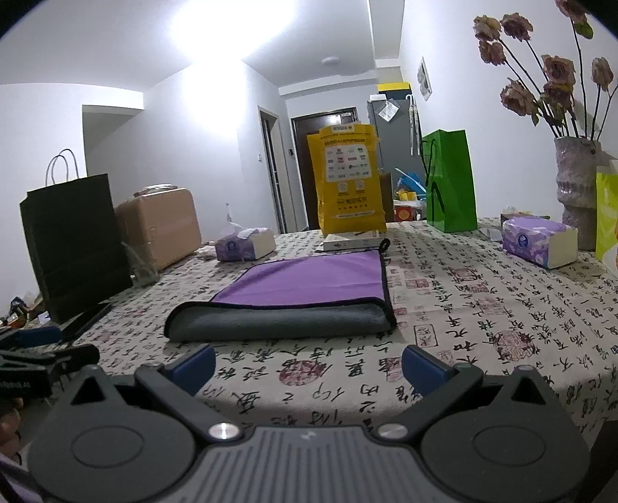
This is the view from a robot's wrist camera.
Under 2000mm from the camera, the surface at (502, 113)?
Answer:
Yes
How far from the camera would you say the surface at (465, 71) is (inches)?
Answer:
41in
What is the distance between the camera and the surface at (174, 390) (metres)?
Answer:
0.07m
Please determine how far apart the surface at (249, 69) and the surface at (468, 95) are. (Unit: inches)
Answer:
127in
